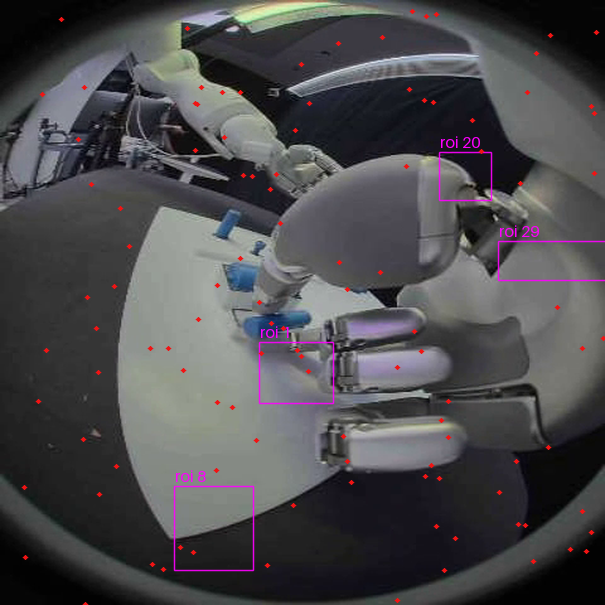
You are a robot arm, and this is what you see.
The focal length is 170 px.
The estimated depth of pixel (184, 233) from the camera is 8 inches.
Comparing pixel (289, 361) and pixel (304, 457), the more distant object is pixel (289, 361).
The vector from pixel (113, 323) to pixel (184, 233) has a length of 7 inches.
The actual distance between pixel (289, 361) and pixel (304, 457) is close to 3 inches.
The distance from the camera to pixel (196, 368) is 4 inches.
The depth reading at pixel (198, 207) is 13 inches.
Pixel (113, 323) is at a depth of 4 inches.
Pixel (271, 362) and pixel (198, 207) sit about 15 inches from each other.
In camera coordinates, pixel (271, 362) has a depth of 5 inches.
